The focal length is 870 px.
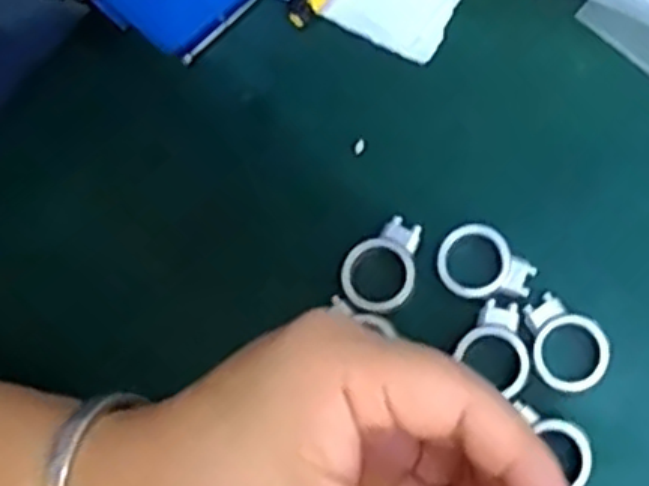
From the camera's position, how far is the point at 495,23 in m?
0.326

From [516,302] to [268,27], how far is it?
0.144 metres

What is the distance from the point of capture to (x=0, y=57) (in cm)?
33.8

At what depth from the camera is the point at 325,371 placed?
213mm

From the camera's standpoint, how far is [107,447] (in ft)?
0.759

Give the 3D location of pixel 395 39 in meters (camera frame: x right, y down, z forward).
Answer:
(0.027, -0.078, 0.331)

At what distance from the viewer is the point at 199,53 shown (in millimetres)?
346

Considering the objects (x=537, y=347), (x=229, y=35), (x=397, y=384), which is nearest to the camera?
(x=397, y=384)

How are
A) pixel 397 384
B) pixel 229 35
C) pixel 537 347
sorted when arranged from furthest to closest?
pixel 229 35
pixel 537 347
pixel 397 384

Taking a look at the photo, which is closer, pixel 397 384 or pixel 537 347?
pixel 397 384

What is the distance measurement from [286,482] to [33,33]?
21.0cm

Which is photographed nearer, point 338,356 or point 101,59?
point 338,356

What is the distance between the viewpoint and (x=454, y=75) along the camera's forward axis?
0.325 m

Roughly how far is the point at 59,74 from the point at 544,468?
0.239 m

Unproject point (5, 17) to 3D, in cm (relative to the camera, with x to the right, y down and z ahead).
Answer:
(-10.9, -8.0, 32.8)

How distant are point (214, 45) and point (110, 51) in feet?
0.127

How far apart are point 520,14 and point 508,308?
0.116 metres

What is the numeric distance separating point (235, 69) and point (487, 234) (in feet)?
0.391

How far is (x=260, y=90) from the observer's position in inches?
13.47

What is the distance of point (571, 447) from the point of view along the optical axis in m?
0.283

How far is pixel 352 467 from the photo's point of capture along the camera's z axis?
0.721 ft

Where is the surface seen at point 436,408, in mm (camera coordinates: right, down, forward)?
(28, 41, 214)
